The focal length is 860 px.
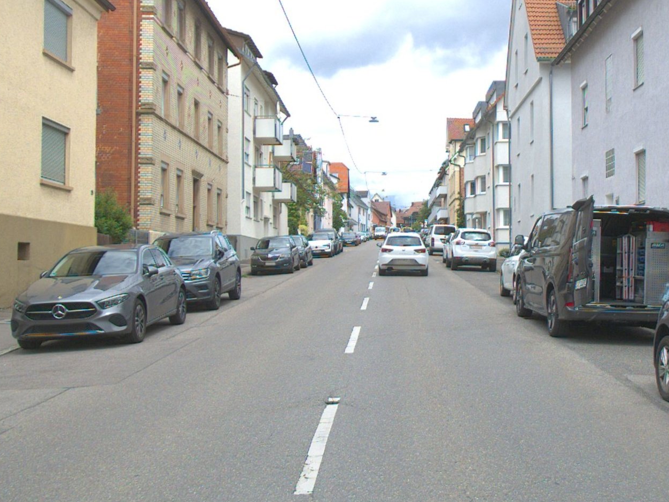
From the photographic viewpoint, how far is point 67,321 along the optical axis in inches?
493

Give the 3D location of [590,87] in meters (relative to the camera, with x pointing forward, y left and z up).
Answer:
(28.03, -8.50, 5.19)

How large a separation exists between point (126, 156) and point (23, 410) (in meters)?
22.2

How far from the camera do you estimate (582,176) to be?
29.2 meters

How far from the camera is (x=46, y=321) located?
12588 millimetres

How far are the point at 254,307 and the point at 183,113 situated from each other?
677 inches

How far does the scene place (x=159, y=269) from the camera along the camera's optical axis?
14.3 m

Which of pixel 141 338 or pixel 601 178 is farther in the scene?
pixel 601 178

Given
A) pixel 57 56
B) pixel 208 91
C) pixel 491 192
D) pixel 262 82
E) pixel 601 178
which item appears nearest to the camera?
pixel 57 56

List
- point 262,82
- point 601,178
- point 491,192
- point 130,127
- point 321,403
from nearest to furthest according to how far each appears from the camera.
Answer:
point 321,403 < point 601,178 < point 130,127 < point 262,82 < point 491,192

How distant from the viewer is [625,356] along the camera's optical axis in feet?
36.4

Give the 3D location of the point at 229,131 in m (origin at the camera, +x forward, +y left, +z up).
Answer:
(47.40, 5.68, 6.20)

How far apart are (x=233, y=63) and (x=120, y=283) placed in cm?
3570

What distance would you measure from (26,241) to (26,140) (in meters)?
2.14

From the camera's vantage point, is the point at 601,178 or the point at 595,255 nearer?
the point at 595,255

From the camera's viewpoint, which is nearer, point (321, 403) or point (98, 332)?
point (321, 403)

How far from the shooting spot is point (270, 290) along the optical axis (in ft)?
82.2

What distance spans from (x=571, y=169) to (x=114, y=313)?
2711cm

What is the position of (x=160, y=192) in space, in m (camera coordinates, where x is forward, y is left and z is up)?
(30.65, 6.04, 1.97)

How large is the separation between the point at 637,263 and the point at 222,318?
25.8 feet

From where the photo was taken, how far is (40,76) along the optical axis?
20.4 meters

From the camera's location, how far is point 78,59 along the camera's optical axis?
74.7 feet

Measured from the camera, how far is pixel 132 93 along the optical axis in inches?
1175
